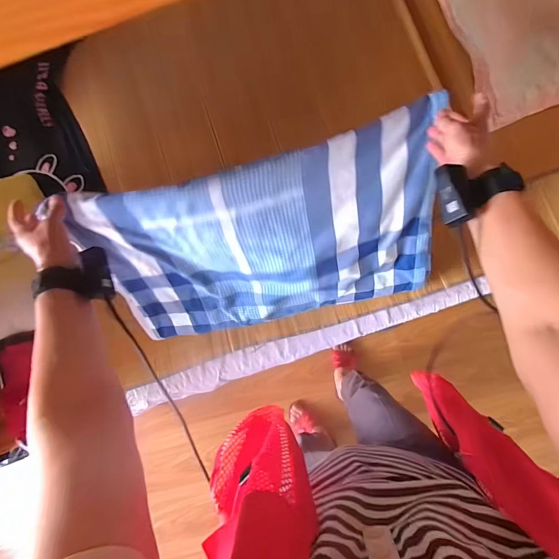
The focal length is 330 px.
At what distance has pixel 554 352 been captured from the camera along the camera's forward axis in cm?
26.2

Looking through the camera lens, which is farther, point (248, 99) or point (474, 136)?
point (248, 99)

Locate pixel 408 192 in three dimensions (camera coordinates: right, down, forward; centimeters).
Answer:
(25.6, -17.3, 65.4)

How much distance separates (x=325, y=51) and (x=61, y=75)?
878 millimetres

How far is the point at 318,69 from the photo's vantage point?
1.08m

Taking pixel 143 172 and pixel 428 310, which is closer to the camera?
pixel 428 310

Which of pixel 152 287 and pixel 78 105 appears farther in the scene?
pixel 78 105

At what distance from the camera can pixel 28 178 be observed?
1003mm

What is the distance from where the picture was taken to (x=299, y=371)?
126.1 cm

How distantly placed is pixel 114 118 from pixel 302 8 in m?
0.71

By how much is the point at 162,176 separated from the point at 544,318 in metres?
1.04

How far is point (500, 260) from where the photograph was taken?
0.34 m

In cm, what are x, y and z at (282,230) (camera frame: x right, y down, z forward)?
(0.7, -10.0, 67.2)

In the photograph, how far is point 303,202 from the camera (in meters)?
0.64

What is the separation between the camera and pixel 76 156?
1.10m

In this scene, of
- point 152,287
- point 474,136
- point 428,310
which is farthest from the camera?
point 428,310

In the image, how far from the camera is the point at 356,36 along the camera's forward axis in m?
1.05

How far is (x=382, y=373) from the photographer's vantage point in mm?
1298

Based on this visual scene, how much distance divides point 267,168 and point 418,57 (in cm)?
79.2

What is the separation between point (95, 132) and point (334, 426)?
1.33 metres

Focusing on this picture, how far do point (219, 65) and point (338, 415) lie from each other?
129.7cm

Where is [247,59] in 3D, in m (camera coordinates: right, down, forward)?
(-0.108, -0.731, 1.097)

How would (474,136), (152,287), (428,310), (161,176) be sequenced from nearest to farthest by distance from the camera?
(474,136) < (152,287) < (428,310) < (161,176)
